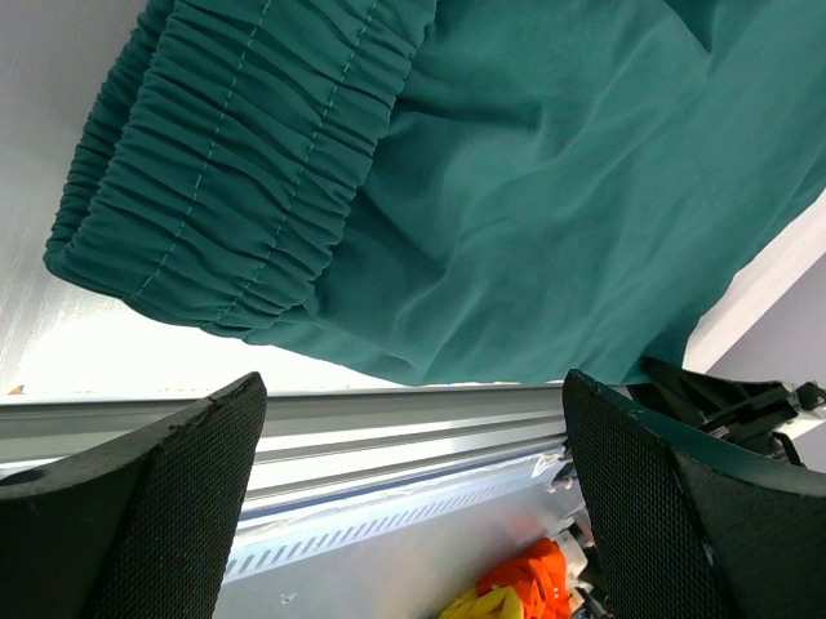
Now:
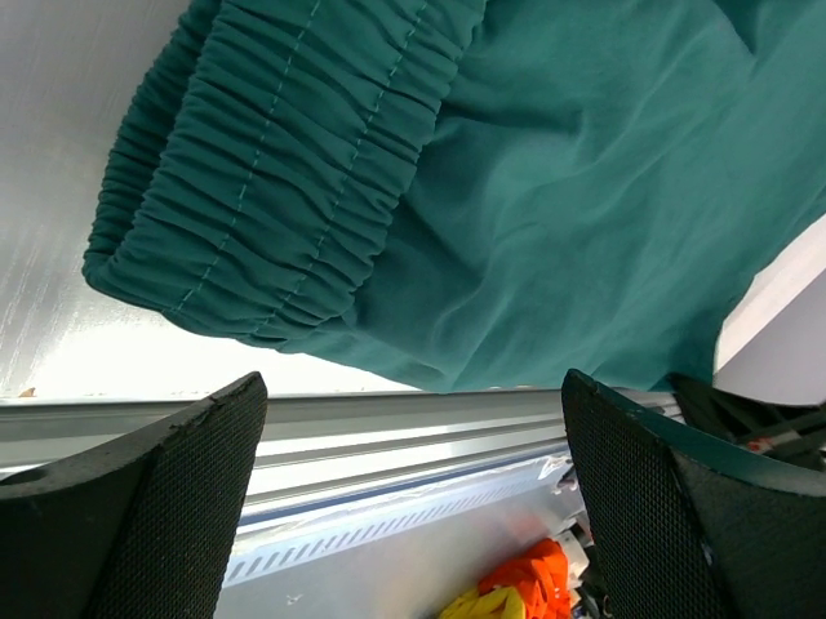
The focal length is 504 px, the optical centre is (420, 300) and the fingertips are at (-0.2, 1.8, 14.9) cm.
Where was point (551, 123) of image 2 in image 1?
[509, 119]
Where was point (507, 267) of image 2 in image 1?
[478, 262]
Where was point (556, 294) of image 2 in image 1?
[529, 289]
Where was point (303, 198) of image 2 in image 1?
[259, 188]
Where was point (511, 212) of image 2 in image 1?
[479, 207]
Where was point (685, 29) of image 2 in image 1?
[636, 27]
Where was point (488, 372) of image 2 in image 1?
[460, 365]
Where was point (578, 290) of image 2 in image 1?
[552, 286]
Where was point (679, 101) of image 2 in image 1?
[640, 97]
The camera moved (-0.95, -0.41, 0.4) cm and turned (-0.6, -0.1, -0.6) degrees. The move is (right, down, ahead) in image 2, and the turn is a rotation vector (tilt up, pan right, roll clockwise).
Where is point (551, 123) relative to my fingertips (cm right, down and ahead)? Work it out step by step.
Same point in image 1: (509, 119)
Lens distortion: small
Without the rotation = (509, 119) rotated by (0.6, 0.1, 0.6) degrees = (512, 114)
Shift in x = 512 − 551 = -39 px
Pixels from centre = 512 − 420 = 92 px
Depth = (focal length × move right − pixels from centre × move ahead) ÷ shift = (504 × (-0.95) − 92 × 0.4) ÷ (-39) = (-478.8 − 36.8) ÷ (-39) = -515.6 ÷ (-39) = 13.2 cm
Right of the camera = (x − centre x) × depth ÷ focal length = (551 − 420) × 13.2 ÷ 504 = 3.4 cm
Down from the camera = (y − centre y) × depth ÷ focal length = (123 − 300) × 13.2 ÷ 504 = -4.6 cm
Offset = (right, down, depth) − fingertips = (3.4, -4.6, 13.2) − (-0.2, 1.8, 14.9) = (3.6, -6.4, -1.7) cm
Between the fingers? no
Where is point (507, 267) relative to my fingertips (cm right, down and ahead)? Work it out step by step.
Same point in image 1: (478, 262)
Lens distortion: small
Without the rotation = (478, 262) rotated by (0.6, 0.1, 0.6) degrees = (479, 257)
Shift in x = 479 − 507 = -28 px
Pixels from centre = 479 − 420 = 59 px
Depth = (focal length × move right − pixels from centre × move ahead) ÷ shift = (504 × (-0.95) − 59 × 0.4) ÷ (-28) = (-478.8 − 23.6) ÷ (-28) = -502.4 ÷ (-28) = 17.9 cm
Right of the camera = (x − centre x) × depth ÷ focal length = (507 − 420) × 17.9 ÷ 504 = 3.1 cm
Down from the camera = (y − centre y) × depth ÷ focal length = (267 − 300) × 17.9 ÷ 504 = -1.2 cm
Offset = (right, down, depth) − fingertips = (3.1, -1.2, 17.9) − (-0.2, 1.8, 14.9) = (3.3, -3.0, 3.0) cm
Between the fingers? no
